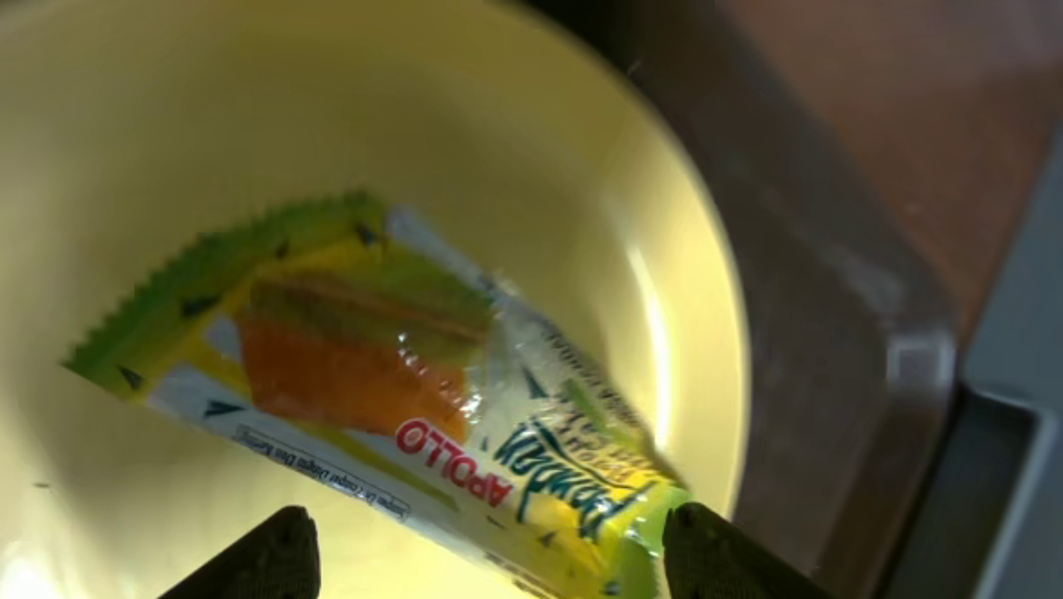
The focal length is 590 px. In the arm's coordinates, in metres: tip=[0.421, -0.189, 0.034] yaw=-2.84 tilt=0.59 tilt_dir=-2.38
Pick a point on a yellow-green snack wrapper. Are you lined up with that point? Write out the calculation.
Yellow-green snack wrapper: pixel (430, 418)
Spot straight below the gripper: (416, 474)
Gap right in the picture ≈ 0.004 m
Gap up in the picture ≈ 0.010 m
Picture right, in the arm's axes = (cos(yaw), sin(yaw)) = (cos(-2.84), sin(-2.84)) = (-0.955, -0.297)
Picture up, in the arm's axes = (-sin(yaw), cos(yaw)) = (0.297, -0.955)
Move = gap right × picture right + gap up × picture up = 0.004 × (-0.955, -0.297) + 0.010 × (0.297, -0.955) = (-0.001, -0.011) m
Goal = tip + move = (0.421, -0.189) + (-0.001, -0.011) = (0.420, -0.200) m
Length of the move = √((-0.001)² + (-0.011)²) = 0.011 m
Lined up (within 0.02 m)? 0.011 < 0.02, so yes
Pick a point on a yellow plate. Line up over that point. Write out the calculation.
Yellow plate: pixel (86, 182)
Spot straight below the gripper: (416, 474)
Gap right in the picture ≈ -0.049 m
Gap up in the picture ≈ 0.055 m
Picture right, in the arm's axes = (cos(yaw), sin(yaw)) = (cos(-2.84), sin(-2.84)) = (-0.955, -0.297)
Picture up, in the arm's axes = (-sin(yaw), cos(yaw)) = (0.297, -0.955)
Move = gap right × picture right + gap up × picture up = -0.049 × (-0.955, -0.297) + 0.055 × (0.297, -0.955) = (0.063, -0.038) m
Goal = tip + move = (0.421, -0.189) + (0.063, -0.038) = (0.484, -0.227) m
Length of the move = √(0.063² + (-0.038)²) = 0.074 m
Lined up already (within 0.02 m)? 0.074 ≥ 0.02, so no
